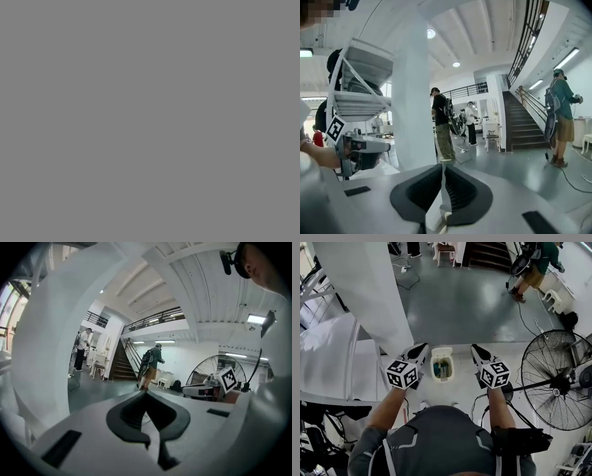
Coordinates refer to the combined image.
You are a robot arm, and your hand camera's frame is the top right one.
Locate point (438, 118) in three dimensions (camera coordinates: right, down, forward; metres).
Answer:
(-0.156, 0.041, 1.793)

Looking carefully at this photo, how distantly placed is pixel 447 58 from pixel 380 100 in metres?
7.762

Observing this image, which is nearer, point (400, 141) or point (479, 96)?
point (400, 141)

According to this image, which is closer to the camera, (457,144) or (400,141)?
(400,141)

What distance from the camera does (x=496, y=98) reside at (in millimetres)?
2365

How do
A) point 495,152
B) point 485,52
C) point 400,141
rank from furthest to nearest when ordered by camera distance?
point 485,52, point 495,152, point 400,141

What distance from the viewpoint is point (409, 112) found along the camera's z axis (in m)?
0.506

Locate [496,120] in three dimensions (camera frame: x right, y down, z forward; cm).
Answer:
(169.0, 8.9, 247.3)

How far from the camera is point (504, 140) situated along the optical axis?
189.7 cm

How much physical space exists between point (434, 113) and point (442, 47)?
613.9 cm

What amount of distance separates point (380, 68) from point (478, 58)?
8434 millimetres

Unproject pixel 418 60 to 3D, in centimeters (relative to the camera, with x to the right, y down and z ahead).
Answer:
(-23.2, -49.0, 60.6)

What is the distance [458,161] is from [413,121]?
1601mm

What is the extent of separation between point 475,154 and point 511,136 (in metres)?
1.111

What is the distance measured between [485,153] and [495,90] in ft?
6.392

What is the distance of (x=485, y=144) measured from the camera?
110.08 inches

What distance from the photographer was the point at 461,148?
2647 mm

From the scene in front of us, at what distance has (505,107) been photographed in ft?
6.316

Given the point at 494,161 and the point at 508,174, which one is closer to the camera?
the point at 508,174

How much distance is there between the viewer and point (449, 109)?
179.7 cm

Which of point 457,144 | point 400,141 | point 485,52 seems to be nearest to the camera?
point 400,141

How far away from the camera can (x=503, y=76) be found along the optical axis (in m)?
6.210

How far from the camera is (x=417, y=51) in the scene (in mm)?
587
